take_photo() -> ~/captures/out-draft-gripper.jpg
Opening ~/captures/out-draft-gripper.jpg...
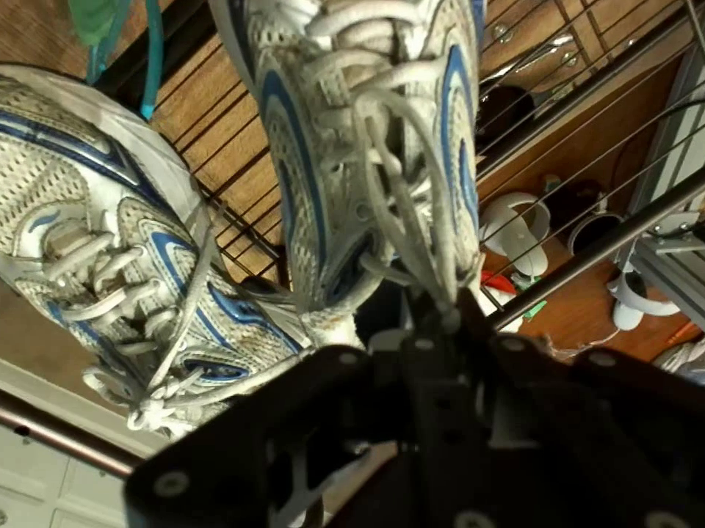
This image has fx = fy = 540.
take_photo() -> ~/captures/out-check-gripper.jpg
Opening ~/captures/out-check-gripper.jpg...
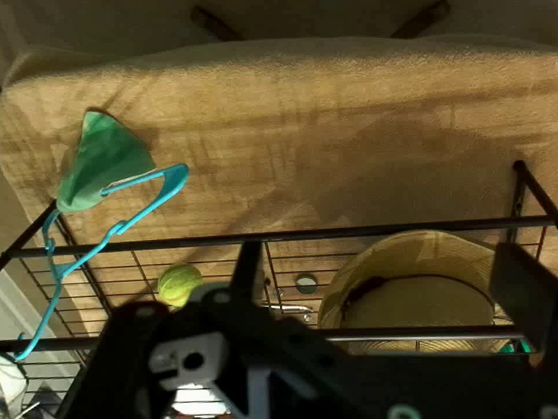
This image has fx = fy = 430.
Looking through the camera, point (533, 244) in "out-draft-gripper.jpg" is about 68.5 cm away.
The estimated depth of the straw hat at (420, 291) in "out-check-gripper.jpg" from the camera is 56.9 cm.
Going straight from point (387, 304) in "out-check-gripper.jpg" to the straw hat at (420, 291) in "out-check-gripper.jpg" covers 4.8 cm.
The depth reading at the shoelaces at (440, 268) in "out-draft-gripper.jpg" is 15.5 cm.
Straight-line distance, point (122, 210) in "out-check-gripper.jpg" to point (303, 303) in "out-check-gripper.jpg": 39.3 cm.
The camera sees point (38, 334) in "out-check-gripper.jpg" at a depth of 49.9 cm.
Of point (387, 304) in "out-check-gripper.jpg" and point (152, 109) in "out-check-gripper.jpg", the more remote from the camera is point (152, 109) in "out-check-gripper.jpg".
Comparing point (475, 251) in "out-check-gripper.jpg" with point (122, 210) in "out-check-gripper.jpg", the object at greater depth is point (122, 210) in "out-check-gripper.jpg".
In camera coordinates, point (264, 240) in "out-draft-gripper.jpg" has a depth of 67.7 cm.
